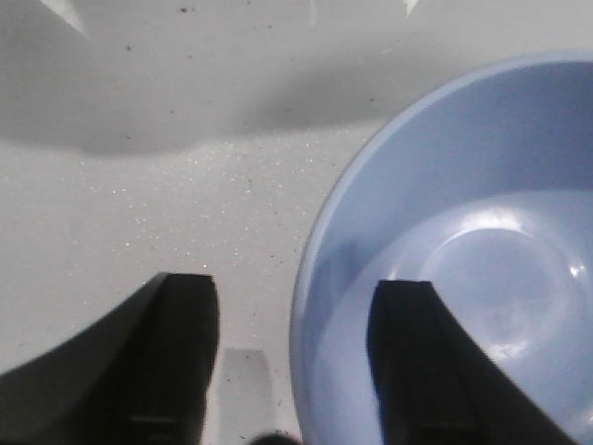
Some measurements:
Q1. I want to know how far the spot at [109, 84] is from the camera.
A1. 17.5 centimetres

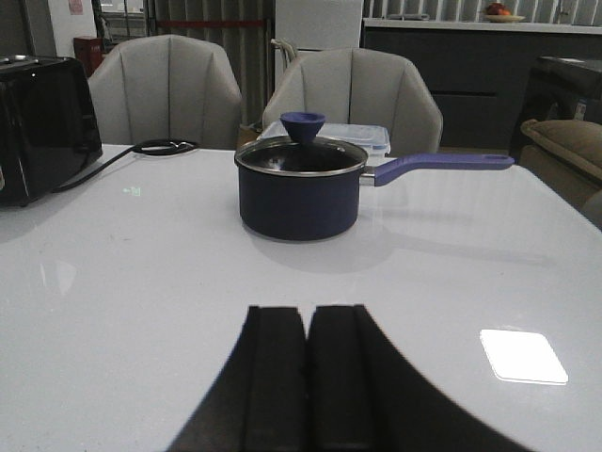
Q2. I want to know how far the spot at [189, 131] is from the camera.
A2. 158.0 centimetres

